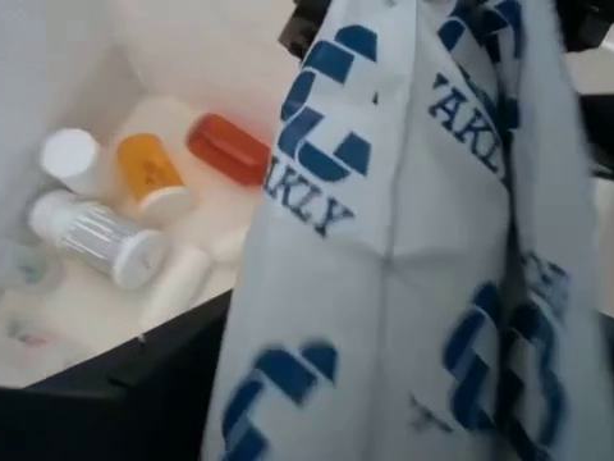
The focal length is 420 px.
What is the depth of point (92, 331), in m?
0.332
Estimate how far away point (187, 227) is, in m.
0.357
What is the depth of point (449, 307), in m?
0.067
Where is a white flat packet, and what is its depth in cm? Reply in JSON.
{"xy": [409, 243], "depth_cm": 6.5}
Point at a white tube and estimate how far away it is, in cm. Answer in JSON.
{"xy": [186, 274], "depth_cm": 33.7}
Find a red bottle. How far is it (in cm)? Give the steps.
Pixel: (232, 147)
Opposite edges: (217, 169), (242, 129)
Span in pixels = sqrt((242 - 217)**2 + (169 - 129)**2) = 47 px
True span ~ 4.3 cm
Distance = focal length * true span / span in pixels = 420 * 4.3 / 47 = 38.4 cm
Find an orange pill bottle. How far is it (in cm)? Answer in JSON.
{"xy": [151, 173], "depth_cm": 35.1}
